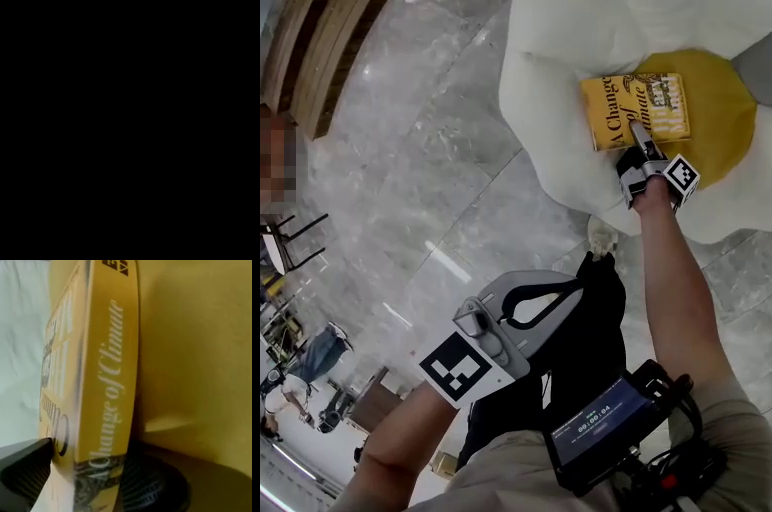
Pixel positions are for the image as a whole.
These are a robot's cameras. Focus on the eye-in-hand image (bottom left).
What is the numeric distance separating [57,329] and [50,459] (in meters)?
0.10

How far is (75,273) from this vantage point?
6.2 centimetres

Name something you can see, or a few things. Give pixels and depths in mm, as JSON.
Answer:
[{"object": "book", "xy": [99, 377], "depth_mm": 53}]

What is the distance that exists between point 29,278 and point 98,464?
0.38m

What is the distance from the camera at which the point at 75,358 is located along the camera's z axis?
0.06 meters

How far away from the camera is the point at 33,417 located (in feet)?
0.67

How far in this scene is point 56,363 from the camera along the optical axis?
0.273 feet

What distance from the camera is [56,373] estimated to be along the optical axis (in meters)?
0.08

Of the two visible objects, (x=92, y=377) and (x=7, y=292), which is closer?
(x=92, y=377)

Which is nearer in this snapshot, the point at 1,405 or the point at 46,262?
the point at 46,262

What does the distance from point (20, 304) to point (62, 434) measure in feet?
1.11

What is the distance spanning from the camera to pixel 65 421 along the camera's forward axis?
0.06 m

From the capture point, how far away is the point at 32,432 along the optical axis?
0.649 ft

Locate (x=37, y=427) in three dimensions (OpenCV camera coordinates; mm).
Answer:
(-161, 81, 198)

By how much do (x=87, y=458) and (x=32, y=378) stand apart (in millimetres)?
257

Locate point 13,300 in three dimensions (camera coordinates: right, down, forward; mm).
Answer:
(-256, -214, 198)

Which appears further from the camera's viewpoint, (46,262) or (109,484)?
(46,262)

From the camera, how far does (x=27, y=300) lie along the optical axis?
208 mm
